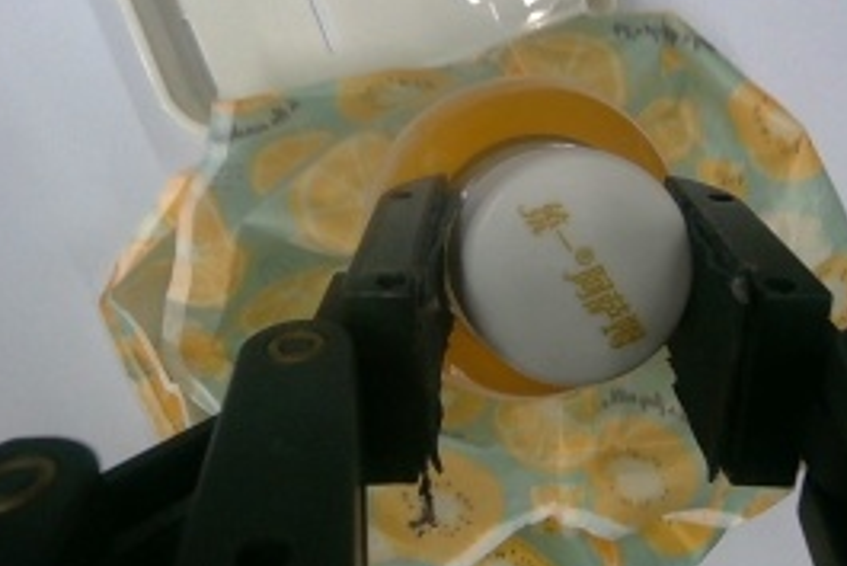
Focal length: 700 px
**Tell me the width of the white cap in the real world. Give it in metres. A rough figure will do.**
0.03

